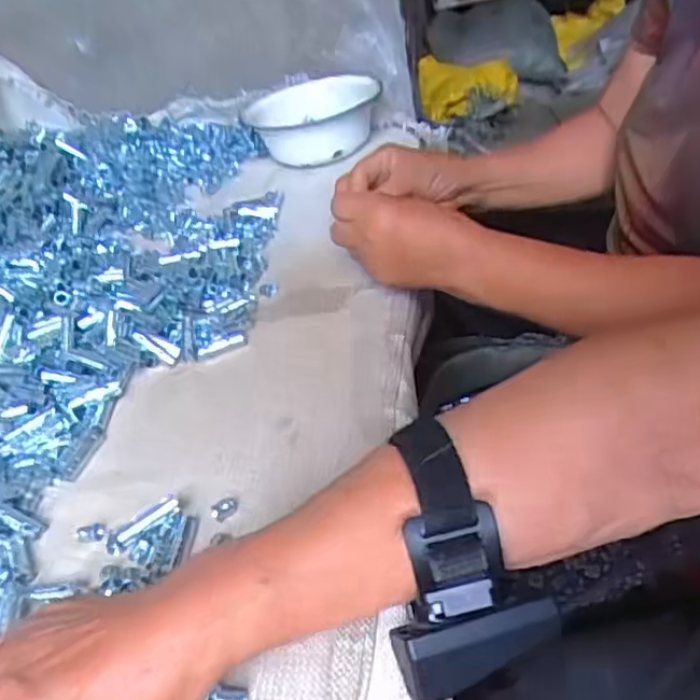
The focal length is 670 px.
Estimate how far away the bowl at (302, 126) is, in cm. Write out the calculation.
Endpoints: (243, 121), (380, 83)
Actual size ≈ 18.2 cm
Apparent size = sqrt((380 - 243)^2 + (121 - 83)^2) = 142 px
Depth = focal length * actual size / apparent size = 670 * 18.2 / 142 = 85.9 cm
